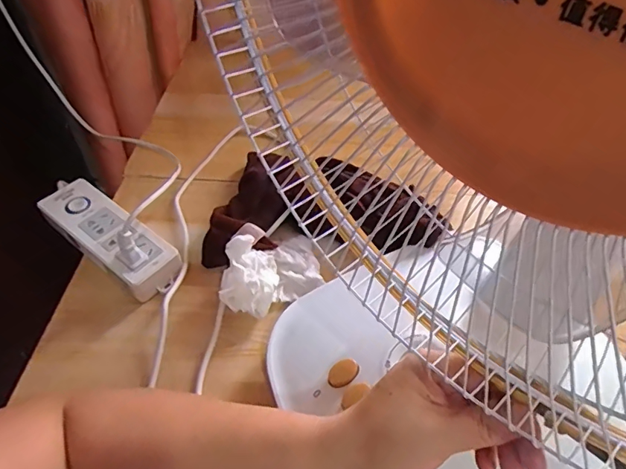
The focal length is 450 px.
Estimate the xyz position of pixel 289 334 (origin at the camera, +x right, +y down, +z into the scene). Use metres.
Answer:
(-0.019, 0.086, 0.402)

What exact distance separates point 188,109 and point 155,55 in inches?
4.89

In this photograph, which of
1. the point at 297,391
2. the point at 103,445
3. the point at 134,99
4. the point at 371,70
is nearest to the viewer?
the point at 371,70

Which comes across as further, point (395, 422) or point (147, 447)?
point (147, 447)

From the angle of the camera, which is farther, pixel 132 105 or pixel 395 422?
pixel 132 105

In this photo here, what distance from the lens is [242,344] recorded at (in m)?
0.441

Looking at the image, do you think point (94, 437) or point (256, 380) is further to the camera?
point (256, 380)

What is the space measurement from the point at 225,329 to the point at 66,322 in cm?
15.3

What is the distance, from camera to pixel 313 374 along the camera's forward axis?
0.372m

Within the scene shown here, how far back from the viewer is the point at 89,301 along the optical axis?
0.469 meters

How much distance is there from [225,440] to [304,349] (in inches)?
4.27

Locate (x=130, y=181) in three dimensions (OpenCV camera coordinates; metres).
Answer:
(-0.223, -0.066, 0.577)

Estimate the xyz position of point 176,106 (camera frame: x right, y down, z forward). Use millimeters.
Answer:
(-194, -184, 657)

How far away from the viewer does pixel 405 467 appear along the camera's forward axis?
0.254 meters

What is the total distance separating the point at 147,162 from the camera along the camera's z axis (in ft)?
1.917

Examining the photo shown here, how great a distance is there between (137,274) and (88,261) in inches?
3.18

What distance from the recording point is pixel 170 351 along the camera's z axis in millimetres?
436

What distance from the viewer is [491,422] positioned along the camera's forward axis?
0.238 m

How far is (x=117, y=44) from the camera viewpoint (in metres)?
0.638

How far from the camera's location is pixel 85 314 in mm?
463

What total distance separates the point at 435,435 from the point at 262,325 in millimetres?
238

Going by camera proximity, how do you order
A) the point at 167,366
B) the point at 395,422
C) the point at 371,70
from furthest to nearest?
the point at 167,366 > the point at 395,422 > the point at 371,70

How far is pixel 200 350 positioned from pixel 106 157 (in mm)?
376
